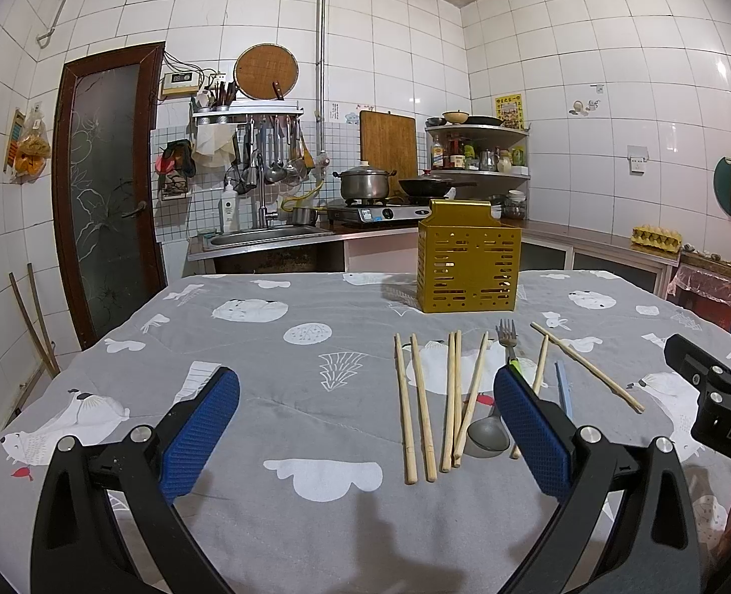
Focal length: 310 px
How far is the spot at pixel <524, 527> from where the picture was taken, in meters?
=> roughly 0.130 m
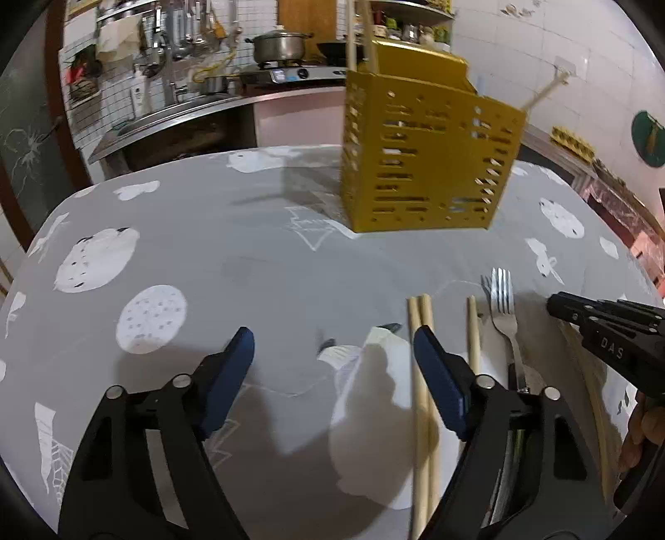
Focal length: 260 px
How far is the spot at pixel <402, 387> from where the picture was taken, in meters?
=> roughly 0.127 m
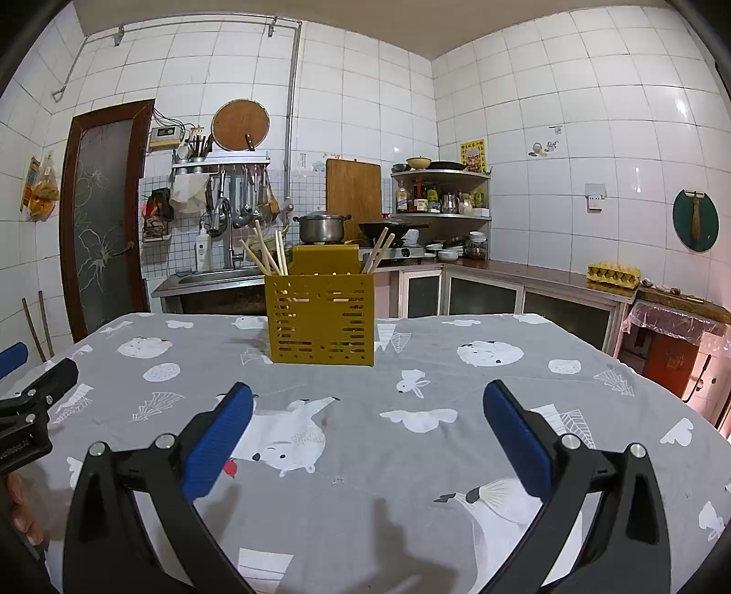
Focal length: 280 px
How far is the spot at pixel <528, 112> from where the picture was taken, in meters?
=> roughly 1.405 m
